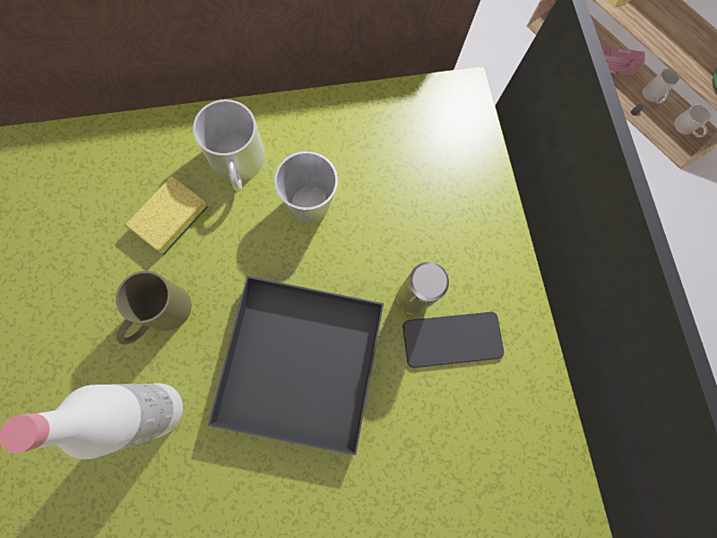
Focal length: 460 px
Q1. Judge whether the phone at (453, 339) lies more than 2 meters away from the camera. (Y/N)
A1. N

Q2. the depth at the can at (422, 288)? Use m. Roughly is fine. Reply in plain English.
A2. The estimated depth of the can at (422, 288) from the camera is 0.60 meters.

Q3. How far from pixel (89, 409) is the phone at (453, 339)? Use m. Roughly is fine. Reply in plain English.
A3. The distance of the phone at (453, 339) from pixel (89, 409) is about 0.49 meters.

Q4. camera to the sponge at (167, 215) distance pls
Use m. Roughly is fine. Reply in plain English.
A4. Measured from the camera, the sponge at (167, 215) is 0.71 meters away.

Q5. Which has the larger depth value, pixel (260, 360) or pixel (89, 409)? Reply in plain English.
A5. Ranking pixel (260, 360) and pixel (89, 409) by depth, the farther comes out as pixel (260, 360).

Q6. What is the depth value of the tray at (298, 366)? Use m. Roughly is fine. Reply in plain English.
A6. The picture puts the tray at (298, 366) at a depth of 0.69 meters.

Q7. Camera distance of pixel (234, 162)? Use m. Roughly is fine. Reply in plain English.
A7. Pixel (234, 162) lies at roughly 0.70 meters from the camera.

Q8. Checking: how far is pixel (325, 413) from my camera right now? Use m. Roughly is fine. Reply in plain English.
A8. The z-distance from the camera to pixel (325, 413) is 0.68 meters.

